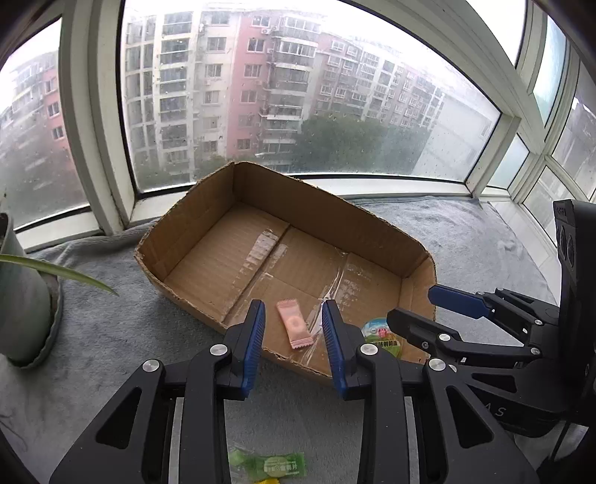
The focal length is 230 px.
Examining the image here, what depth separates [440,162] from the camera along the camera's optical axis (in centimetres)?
44.7

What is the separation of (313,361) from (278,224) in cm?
16.5

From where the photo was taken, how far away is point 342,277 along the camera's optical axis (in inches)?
9.92

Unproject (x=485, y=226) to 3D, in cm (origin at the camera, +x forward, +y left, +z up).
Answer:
(45.6, -51.7, 5.7)

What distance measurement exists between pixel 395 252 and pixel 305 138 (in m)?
0.201

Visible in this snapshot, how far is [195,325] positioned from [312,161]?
0.925ft

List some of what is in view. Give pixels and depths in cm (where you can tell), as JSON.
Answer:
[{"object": "green packet", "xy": [272, 465]}, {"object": "grey blanket", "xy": [466, 238], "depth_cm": 38.6}, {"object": "window", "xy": [298, 93]}, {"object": "box", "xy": [209, 209], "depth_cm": 24.3}, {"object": "pink sachet", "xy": [294, 325], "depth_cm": 20.5}]

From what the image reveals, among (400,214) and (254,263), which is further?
(400,214)

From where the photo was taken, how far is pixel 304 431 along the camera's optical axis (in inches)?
5.82

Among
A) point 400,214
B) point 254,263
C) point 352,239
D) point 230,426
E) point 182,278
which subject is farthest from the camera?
point 400,214

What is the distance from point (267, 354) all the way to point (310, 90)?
11.79 inches

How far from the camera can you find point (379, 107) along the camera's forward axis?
0.294 metres

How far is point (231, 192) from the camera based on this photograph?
0.272 m

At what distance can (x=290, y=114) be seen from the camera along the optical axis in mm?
267

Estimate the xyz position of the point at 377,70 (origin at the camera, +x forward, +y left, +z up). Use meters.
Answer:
(0.241, -0.120, 0.256)

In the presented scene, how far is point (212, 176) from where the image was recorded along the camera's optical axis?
22.9 centimetres

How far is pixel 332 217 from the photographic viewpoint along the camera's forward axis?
258 mm

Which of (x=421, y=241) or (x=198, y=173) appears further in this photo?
(x=421, y=241)
